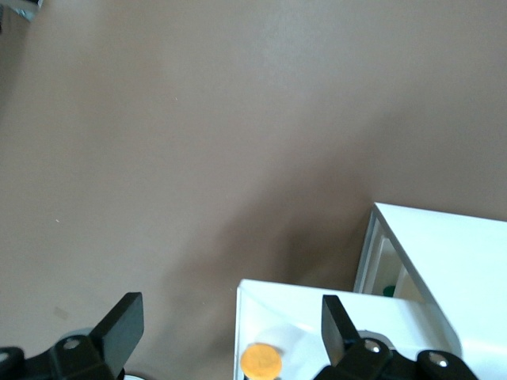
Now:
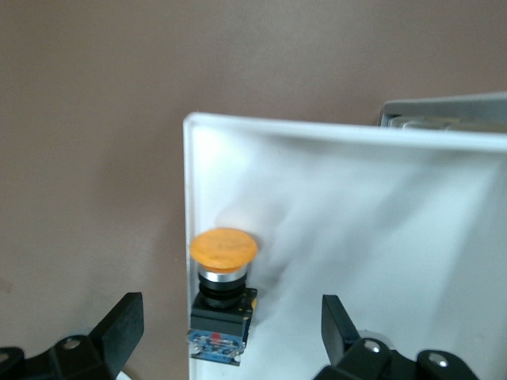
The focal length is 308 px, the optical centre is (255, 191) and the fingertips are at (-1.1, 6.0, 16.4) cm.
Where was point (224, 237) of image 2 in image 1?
[261, 354]
